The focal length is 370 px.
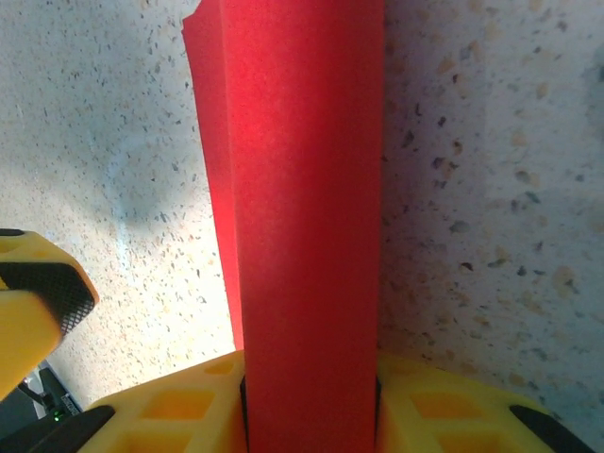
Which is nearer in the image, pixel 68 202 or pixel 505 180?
pixel 505 180

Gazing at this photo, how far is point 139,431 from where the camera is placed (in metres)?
0.057

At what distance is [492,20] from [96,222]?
21.6 cm

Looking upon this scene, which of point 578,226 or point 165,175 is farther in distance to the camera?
point 165,175

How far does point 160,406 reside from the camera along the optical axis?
6.9 centimetres

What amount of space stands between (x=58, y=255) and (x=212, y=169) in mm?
52

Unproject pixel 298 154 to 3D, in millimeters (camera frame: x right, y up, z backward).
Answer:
(-1, 10, -51)

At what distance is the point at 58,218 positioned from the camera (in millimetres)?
263

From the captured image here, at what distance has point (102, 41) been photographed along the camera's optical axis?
153 millimetres

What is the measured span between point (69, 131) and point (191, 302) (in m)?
0.129

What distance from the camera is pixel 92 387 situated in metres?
0.330

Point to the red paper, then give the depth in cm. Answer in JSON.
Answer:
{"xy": [302, 189], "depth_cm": 5.2}

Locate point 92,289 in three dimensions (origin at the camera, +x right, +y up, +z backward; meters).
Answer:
(-0.061, -0.017, -0.107)

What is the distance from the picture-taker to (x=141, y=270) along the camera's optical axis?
0.186 metres

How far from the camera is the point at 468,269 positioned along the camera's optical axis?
75 millimetres

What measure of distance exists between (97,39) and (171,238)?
0.091 m

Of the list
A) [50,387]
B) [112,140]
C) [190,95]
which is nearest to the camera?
[190,95]

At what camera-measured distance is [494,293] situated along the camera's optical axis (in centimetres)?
7.3
